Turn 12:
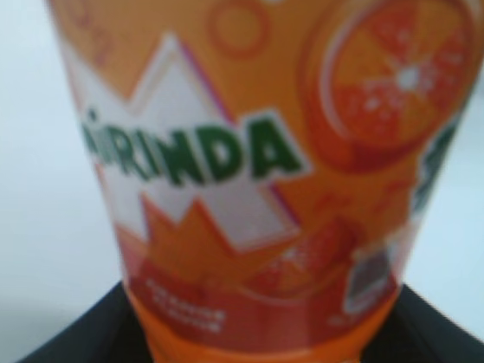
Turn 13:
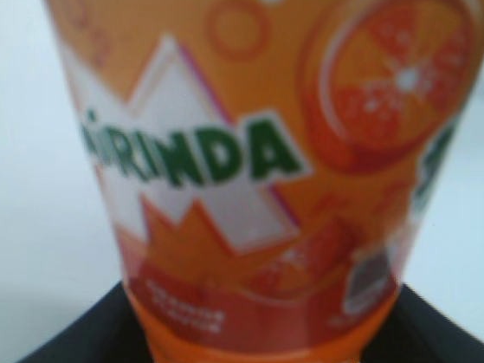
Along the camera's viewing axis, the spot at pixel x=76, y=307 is 19.2 centimetres out.
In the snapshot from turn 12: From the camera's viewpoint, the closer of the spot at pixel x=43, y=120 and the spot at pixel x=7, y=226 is the spot at pixel x=7, y=226.
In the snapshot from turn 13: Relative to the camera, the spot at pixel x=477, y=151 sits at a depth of 27.1 centimetres.
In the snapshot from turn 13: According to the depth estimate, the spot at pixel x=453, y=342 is 7.7 centimetres from the camera.
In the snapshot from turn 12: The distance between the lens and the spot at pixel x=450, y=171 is 25.4 centimetres.
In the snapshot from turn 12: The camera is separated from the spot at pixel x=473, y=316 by 18.9 centimetres.
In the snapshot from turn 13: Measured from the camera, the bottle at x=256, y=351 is 7.7 centimetres away.
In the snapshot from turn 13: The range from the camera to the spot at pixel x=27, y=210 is 22.5 centimetres.
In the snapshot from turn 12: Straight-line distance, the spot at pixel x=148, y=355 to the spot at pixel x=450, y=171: 21.5 centimetres.
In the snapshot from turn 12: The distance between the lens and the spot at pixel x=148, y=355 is 10.6 centimetres.
